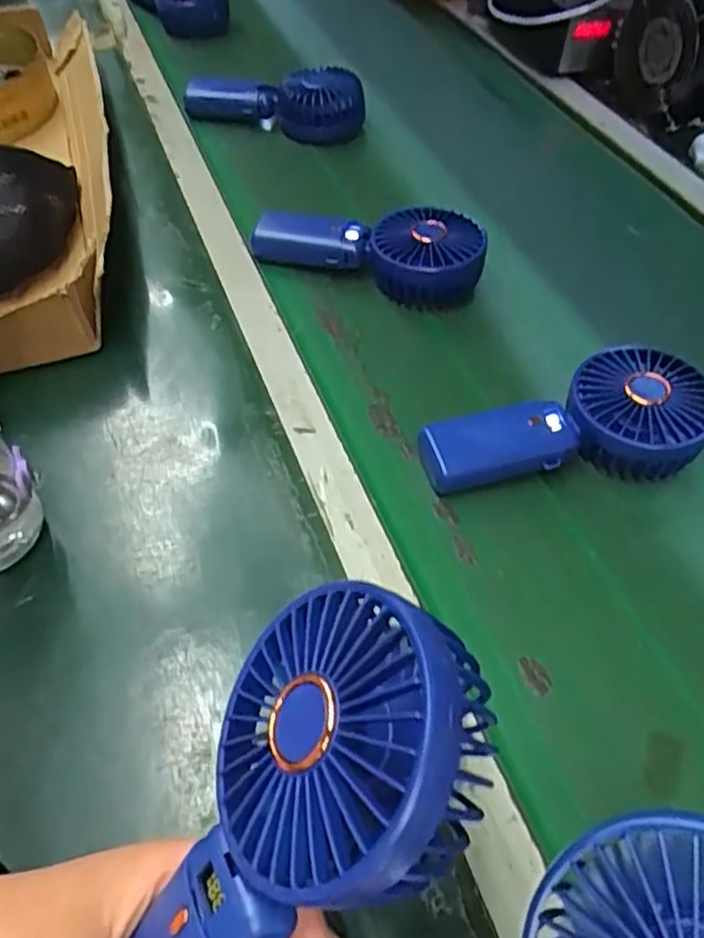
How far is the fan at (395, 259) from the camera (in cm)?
56.7
